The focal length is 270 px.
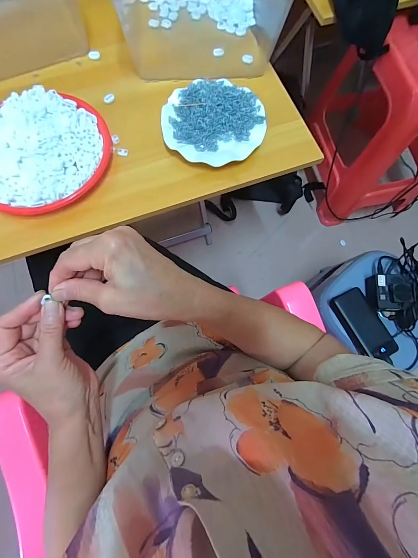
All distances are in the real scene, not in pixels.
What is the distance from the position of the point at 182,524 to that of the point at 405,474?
150mm

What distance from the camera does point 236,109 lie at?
19.70 inches

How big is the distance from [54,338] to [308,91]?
3.773 feet

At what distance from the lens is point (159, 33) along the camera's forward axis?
1.845ft

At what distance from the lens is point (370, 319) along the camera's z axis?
1.941 ft

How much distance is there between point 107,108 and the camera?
51.5cm

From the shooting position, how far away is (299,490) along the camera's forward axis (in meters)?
0.181

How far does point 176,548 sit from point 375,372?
8.31 inches

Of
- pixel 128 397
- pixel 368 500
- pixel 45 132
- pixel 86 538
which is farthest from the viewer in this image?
pixel 45 132

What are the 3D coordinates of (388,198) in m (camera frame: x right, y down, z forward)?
(0.560, -0.251, 0.856)

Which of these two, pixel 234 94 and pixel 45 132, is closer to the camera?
pixel 45 132

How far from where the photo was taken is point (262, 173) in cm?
49.3

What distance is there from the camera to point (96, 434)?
0.953 ft

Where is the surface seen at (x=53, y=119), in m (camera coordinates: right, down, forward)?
(-0.264, -0.271, 0.466)

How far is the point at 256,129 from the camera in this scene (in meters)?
0.494

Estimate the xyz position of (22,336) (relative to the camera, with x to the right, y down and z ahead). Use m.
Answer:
(-0.173, 0.054, 0.255)

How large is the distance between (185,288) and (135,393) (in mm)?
196

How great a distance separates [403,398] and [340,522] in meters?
0.110

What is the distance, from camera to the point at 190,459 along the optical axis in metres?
0.246

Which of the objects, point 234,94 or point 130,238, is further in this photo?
point 234,94

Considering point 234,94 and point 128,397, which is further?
point 234,94

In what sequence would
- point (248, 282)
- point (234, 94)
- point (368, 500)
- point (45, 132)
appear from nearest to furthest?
point (368, 500)
point (45, 132)
point (234, 94)
point (248, 282)

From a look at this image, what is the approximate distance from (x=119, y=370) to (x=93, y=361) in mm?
109
